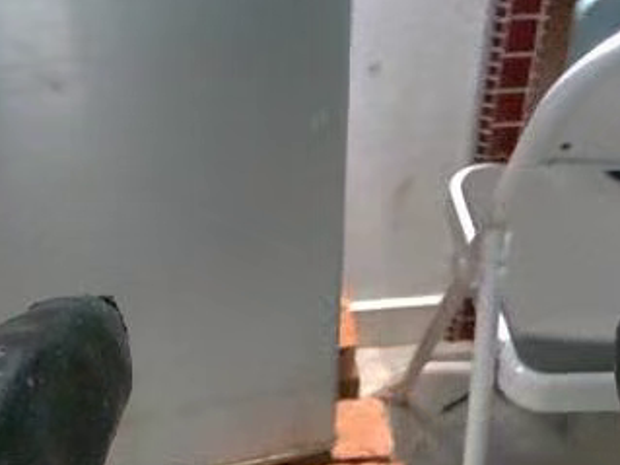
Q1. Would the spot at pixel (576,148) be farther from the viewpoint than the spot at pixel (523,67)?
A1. No.

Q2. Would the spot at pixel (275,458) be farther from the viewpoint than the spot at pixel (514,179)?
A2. Yes.

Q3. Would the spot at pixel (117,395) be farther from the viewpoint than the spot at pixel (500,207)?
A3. No.

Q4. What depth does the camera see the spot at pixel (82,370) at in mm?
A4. 85

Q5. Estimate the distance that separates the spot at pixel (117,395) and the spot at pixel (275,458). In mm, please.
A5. 785

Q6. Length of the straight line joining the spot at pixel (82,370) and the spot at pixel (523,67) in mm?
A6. 1046

